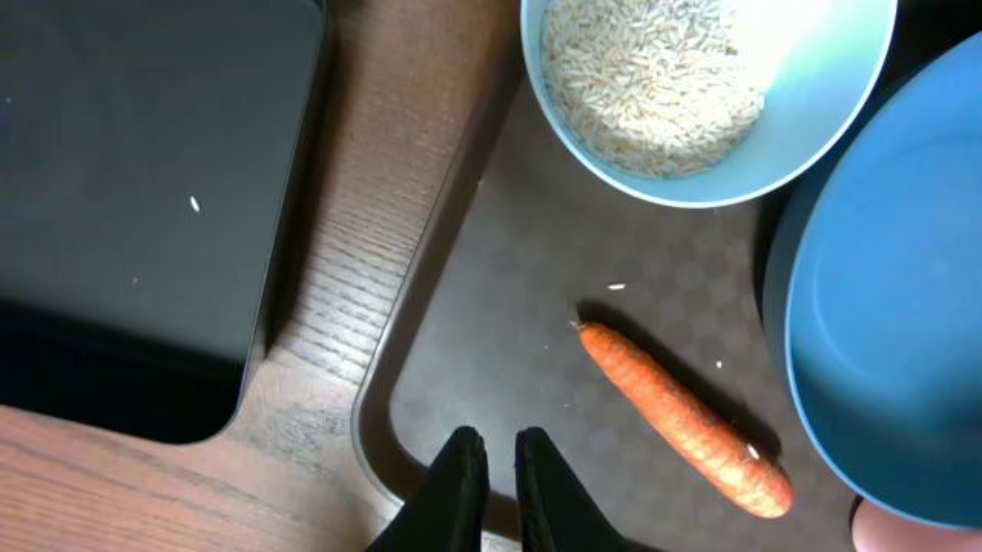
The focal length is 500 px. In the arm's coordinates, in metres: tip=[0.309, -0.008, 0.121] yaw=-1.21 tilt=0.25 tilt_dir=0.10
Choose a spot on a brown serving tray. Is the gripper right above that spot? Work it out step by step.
Brown serving tray: pixel (491, 292)
Spot straight below the gripper: (474, 291)
Offset right in the image ≈ 0.007 m
Offset up in the image ≈ -0.001 m
Image right, in the arm's axes = (cos(yaw), sin(yaw)) = (cos(-1.21), sin(-1.21)) = (0.353, -0.936)
Image up, in the arm's axes = (-sin(yaw), cos(yaw)) = (0.936, 0.353)
Move = offset right · image right + offset up · image up = 0.007 · (0.353, -0.936) + (-0.001) · (0.936, 0.353) = (0.002, -0.007) m
New position = tip + move = (0.309, -0.008) + (0.002, -0.007) = (0.311, -0.015) m
Distance to move = √(0.002² + (-0.007)²) = 0.007 m
Lined up (within 0.02 m)? 0.007 < 0.02, so yes
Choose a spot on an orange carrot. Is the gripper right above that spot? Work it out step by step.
Orange carrot: pixel (683, 417)
Spot straight below the gripper: (474, 291)
Offset right in the image ≈ 0.089 m
Offset up in the image ≈ -0.052 m
Image right, in the arm's axes = (cos(yaw), sin(yaw)) = (cos(-1.21), sin(-1.21)) = (0.353, -0.936)
Image up, in the arm's axes = (-sin(yaw), cos(yaw)) = (0.936, 0.353)
Move = offset right · image right + offset up · image up = 0.089 · (0.353, -0.936) + (-0.052) · (0.936, 0.353) = (-0.017, -0.102) m
New position = tip + move = (0.309, -0.008) + (-0.017, -0.102) = (0.292, -0.110) m
Distance to move = √((-0.017)² + (-0.102)²) = 0.103 m
Lined up (within 0.02 m)? 0.103 ≥ 0.02, so no
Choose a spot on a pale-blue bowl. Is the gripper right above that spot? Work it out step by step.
Pale-blue bowl: pixel (813, 92)
Spot straight below the gripper: (474, 291)
Offset right in the image ≈ 0.120 m
Offset up in the image ≈ 0.081 m
Image right, in the arm's axes = (cos(yaw), sin(yaw)) = (cos(-1.21), sin(-1.21)) = (0.353, -0.936)
Image up, in the arm's axes = (-sin(yaw), cos(yaw)) = (0.936, 0.353)
Move = offset right · image right + offset up · image up = 0.120 · (0.353, -0.936) + 0.081 · (0.936, 0.353) = (0.118, -0.084) m
New position = tip + move = (0.309, -0.008) + (0.118, -0.084) = (0.427, -0.092) m
Distance to move = √(0.118² + (-0.084)²) = 0.145 m
Lined up (within 0.02 m)? 0.145 ≥ 0.02, so no
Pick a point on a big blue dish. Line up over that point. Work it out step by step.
Big blue dish: pixel (906, 308)
Spot straight below the gripper: (474, 291)
Offset right in the image ≈ 0.200 m
Offset up in the image ≈ -0.008 m
Image right, in the arm's axes = (cos(yaw), sin(yaw)) = (cos(-1.21), sin(-1.21)) = (0.353, -0.936)
Image up, in the arm's axes = (-sin(yaw), cos(yaw)) = (0.936, 0.353)
Move = offset right · image right + offset up · image up = 0.200 · (0.353, -0.936) + (-0.008) · (0.936, 0.353) = (0.063, -0.190) m
New position = tip + move = (0.309, -0.008) + (0.063, -0.190) = (0.372, -0.198) m
Distance to move = √(0.063² + (-0.190)²) = 0.200 m
Already lined up (within 0.02 m)? 0.200 ≥ 0.02, so no
